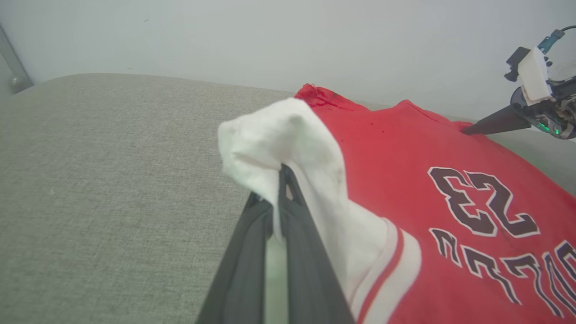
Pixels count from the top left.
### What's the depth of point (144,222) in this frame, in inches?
That's 6.0 in.

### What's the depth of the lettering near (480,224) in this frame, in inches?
That's 7.5 in.

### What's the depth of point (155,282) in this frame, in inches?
That's 5.0 in.

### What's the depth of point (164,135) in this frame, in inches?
That's 8.9 in.

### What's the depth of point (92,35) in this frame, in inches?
That's 18.6 in.

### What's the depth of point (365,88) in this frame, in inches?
That's 22.1 in.

